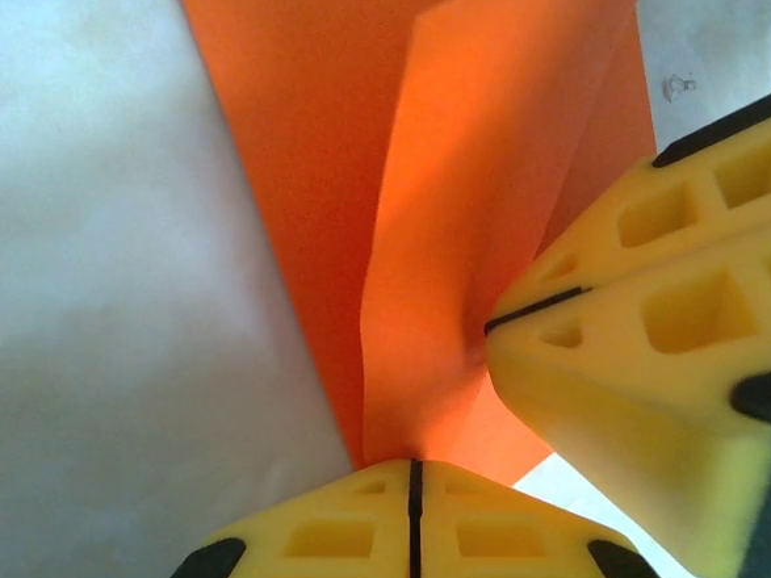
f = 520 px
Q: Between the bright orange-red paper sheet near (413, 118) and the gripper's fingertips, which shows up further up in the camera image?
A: The bright orange-red paper sheet near (413, 118).
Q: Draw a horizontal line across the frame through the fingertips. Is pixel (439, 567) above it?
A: No.
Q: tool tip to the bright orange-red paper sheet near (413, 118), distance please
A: About 6.3 cm.
